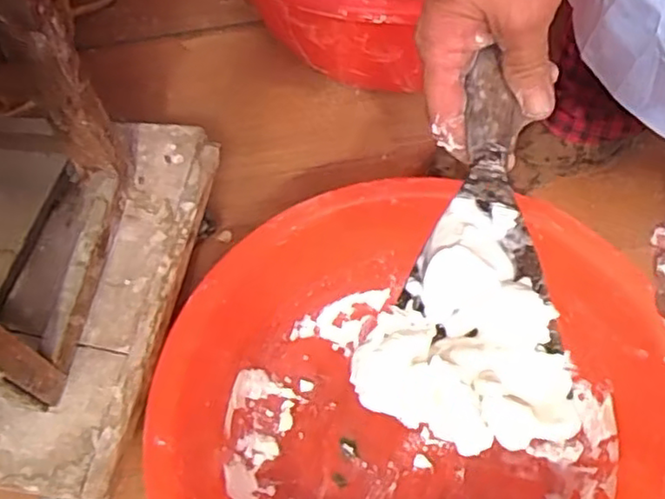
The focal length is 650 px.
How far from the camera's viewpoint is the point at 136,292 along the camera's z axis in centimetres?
55.2

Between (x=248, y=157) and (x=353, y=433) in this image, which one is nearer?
(x=353, y=433)

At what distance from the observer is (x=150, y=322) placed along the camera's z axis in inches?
21.08

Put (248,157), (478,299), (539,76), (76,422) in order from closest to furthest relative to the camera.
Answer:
(478,299) → (539,76) → (76,422) → (248,157)

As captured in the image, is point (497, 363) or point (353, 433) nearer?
point (497, 363)

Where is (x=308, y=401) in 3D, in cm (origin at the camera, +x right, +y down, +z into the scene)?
(-2.1, 13.7, 57.6)

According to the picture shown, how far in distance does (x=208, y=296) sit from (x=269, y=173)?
245mm

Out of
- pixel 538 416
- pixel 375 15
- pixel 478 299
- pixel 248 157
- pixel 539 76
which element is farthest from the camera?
pixel 248 157

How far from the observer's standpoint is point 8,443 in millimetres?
494

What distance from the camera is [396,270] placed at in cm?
60.2

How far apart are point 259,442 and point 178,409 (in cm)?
11.4

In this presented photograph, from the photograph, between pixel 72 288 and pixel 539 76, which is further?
pixel 72 288

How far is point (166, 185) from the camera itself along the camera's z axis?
60.5 centimetres

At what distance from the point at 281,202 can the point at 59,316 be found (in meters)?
0.26

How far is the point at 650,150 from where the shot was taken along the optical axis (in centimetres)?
71.1

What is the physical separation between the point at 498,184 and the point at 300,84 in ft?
1.70

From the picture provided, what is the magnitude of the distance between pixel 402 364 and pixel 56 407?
36.0 cm

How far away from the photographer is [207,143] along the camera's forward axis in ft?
2.08

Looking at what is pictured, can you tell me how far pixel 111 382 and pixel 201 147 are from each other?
9.33 inches

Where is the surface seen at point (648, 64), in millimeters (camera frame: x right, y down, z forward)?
(212, -123, 430)

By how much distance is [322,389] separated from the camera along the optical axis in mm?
580

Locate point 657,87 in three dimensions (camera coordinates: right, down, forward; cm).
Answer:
(22.0, -10.9, 43.2)

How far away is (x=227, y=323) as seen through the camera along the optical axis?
19.99 inches
